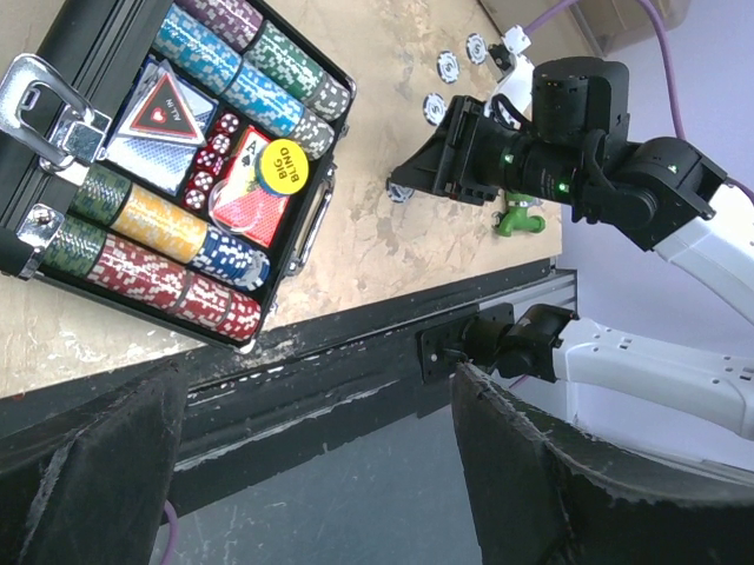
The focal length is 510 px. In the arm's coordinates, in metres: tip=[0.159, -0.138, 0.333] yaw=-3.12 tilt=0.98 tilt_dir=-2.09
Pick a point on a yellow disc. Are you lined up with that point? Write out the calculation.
Yellow disc: at (282, 170)
Going straight down, the gripper lands at: (90, 301)
Offset right in the picture: about 0.159 m
Offset up in the picture: about 0.117 m
Picture right, in the arm's axes = (cos(yaw), sin(yaw)) = (cos(-3.12), sin(-3.12)) = (-1.000, -0.022)
Picture up, in the arm's axes = (-sin(yaw), cos(yaw)) = (0.022, -1.000)
Move = offset right * picture right + offset up * picture up = 0.159 * (-1.000, -0.022) + 0.117 * (0.022, -1.000) = (-0.156, -0.120) m
Target = tip + move = (0.159, -0.138) + (-0.156, -0.120) = (0.003, -0.258) m
Length of the move = sqrt((-0.156)^2 + (-0.120)^2) = 0.197 m
Lined up (within 0.02 m)? 0.197 >= 0.02, so no
